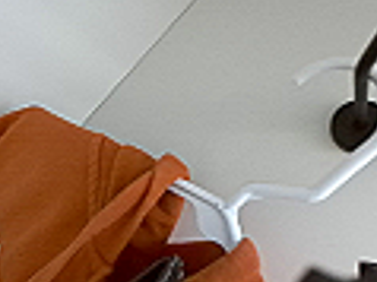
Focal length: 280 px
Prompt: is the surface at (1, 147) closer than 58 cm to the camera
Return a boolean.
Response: true

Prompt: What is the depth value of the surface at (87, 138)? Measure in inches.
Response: 9.3 in

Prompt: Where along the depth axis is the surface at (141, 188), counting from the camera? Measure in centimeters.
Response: 18.3 cm

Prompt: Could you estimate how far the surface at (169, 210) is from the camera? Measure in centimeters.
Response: 21.5 cm

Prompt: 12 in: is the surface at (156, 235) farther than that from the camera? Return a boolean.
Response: false

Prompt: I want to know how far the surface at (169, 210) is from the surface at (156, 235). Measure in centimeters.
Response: 2.2 cm

